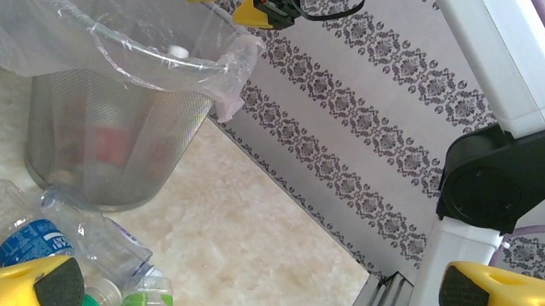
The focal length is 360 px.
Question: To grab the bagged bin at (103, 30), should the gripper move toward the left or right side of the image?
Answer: left

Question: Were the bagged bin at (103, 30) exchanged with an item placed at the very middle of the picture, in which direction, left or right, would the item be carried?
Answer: left

